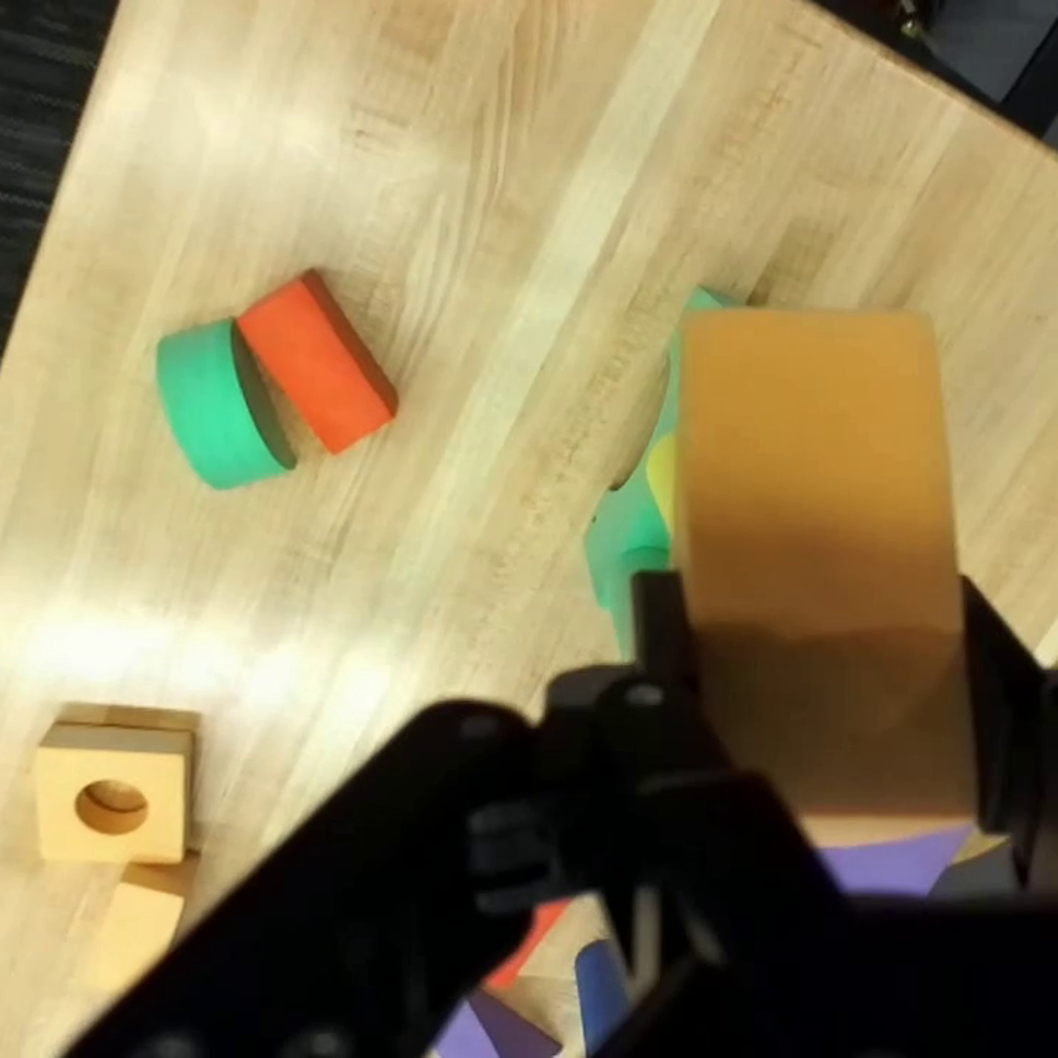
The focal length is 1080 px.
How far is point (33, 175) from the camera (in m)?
1.320
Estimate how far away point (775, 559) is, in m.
0.154
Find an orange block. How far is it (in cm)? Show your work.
Position in the image: (296, 328)
Opposite edges: (273, 293), (365, 433)
Apparent size = √((365 − 273)² + (433 − 293)²) = 168 px
Actual size ≈ 7.4 cm
Depth = focal length × actual size / apparent size = 1080 × 7.4 / 168 = 47.6 cm
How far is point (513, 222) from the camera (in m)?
0.517
